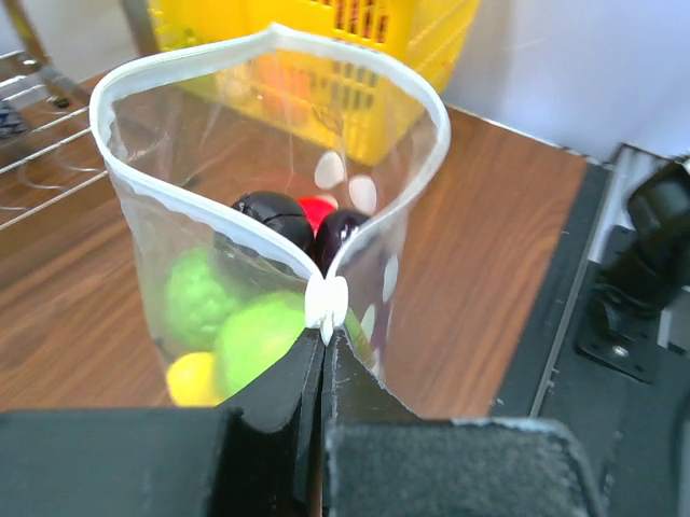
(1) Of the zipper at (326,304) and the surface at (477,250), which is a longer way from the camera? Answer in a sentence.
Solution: Of the pair the zipper at (326,304) and the surface at (477,250), the one farther out is the surface at (477,250).
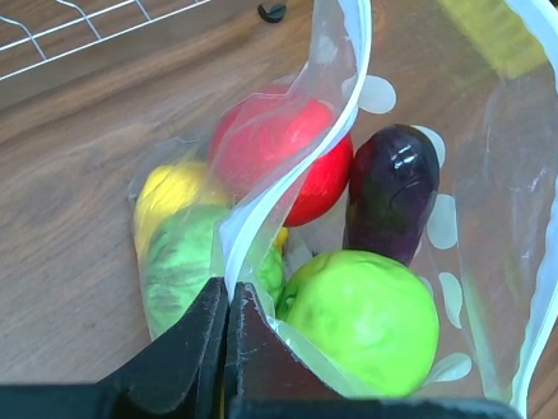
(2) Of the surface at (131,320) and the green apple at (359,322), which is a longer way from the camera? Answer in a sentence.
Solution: Of the pair the surface at (131,320) and the green apple at (359,322), the one farther out is the surface at (131,320).
